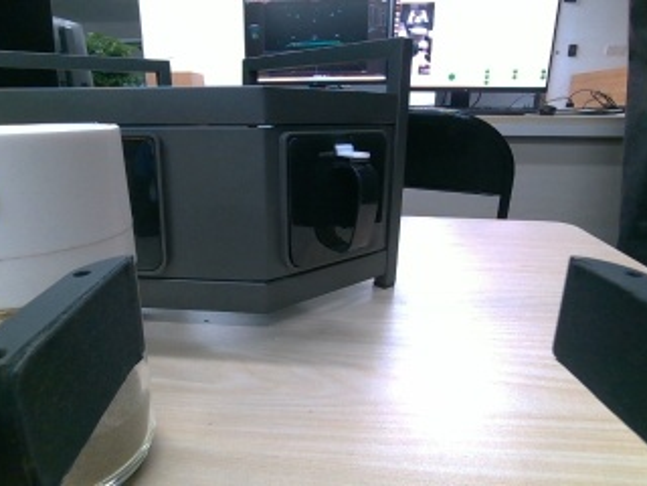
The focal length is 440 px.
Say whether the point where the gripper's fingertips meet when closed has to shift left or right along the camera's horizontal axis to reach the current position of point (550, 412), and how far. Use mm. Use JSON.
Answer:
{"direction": "right", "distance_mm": 101}

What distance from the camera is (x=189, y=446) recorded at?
0.589 ft

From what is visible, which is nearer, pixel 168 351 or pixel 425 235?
pixel 168 351

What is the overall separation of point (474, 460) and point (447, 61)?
1.864m

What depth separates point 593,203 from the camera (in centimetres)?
159.2

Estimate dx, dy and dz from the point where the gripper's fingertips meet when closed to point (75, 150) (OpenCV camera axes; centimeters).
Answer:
(-7.8, -3.4, 1.4)

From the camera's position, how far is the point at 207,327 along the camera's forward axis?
29.1 centimetres

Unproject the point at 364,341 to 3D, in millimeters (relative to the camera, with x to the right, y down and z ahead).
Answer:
(25, 60, 270)

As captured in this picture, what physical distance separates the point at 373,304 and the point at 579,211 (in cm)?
156.5

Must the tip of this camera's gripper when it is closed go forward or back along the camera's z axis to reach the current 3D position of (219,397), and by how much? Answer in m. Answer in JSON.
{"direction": "forward", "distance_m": 0.100}

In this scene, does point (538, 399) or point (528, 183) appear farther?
point (528, 183)

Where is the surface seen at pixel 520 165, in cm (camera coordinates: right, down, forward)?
(70.6, -28.0, 160.4)

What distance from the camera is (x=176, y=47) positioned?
4.024m

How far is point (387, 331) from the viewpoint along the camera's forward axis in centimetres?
28.2

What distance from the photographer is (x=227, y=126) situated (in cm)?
23.5

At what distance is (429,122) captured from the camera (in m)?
0.929

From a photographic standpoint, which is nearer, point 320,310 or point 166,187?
point 166,187

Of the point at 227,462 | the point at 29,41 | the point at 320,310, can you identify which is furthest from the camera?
the point at 29,41

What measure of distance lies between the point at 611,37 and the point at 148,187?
18.958 feet

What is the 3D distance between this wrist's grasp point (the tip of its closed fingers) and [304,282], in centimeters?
16.7

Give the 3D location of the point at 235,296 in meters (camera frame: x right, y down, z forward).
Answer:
(-0.053, 0.032, 0.261)

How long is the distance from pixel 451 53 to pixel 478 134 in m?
1.058

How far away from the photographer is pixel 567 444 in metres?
0.186

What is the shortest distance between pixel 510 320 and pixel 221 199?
0.205m

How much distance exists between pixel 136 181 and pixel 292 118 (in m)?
0.097

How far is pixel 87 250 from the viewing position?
0.135 meters

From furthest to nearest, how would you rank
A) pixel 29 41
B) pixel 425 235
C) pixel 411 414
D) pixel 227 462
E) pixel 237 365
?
1. pixel 29 41
2. pixel 425 235
3. pixel 237 365
4. pixel 411 414
5. pixel 227 462
